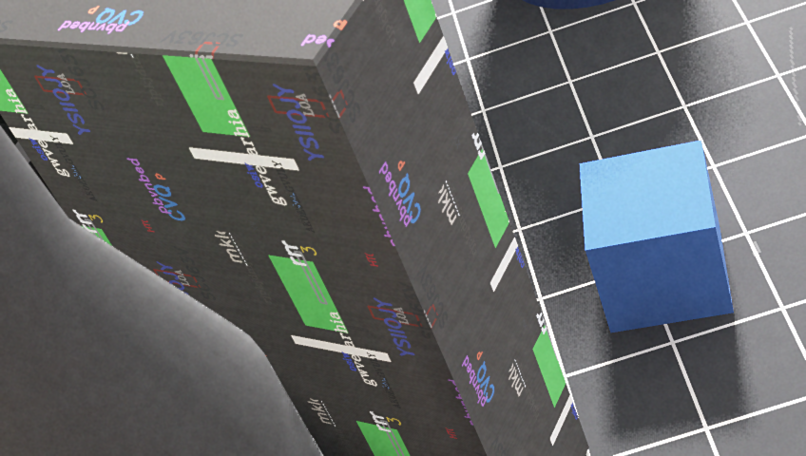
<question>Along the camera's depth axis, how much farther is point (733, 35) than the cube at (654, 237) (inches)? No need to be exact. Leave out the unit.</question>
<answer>4</answer>
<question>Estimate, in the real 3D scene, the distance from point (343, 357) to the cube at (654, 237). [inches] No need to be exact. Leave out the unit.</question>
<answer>4</answer>
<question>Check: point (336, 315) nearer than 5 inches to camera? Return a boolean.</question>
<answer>False</answer>
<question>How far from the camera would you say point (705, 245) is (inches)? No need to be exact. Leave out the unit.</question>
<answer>14</answer>
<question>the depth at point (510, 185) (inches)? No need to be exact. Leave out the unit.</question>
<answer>17</answer>
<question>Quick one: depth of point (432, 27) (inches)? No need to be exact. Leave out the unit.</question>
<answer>11</answer>
